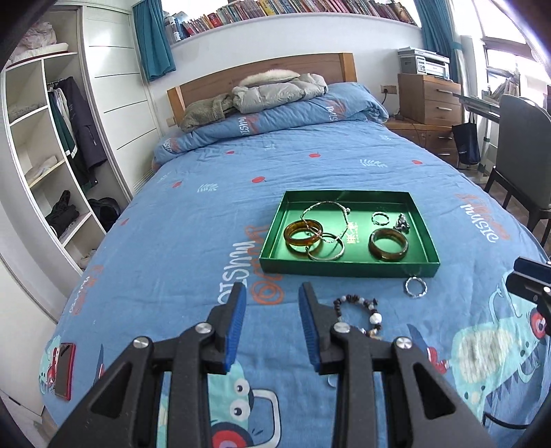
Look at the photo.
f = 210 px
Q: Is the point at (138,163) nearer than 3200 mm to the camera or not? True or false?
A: True.
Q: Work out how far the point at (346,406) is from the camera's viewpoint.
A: 42 mm.
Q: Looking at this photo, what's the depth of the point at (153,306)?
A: 344 mm.
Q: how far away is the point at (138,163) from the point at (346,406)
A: 1763 mm.
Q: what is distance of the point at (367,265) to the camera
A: 291 mm.
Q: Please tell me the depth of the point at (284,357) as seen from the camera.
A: 244 mm.
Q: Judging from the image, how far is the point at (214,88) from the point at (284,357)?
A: 1824 mm.
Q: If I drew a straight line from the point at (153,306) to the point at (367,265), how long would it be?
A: 387 mm.
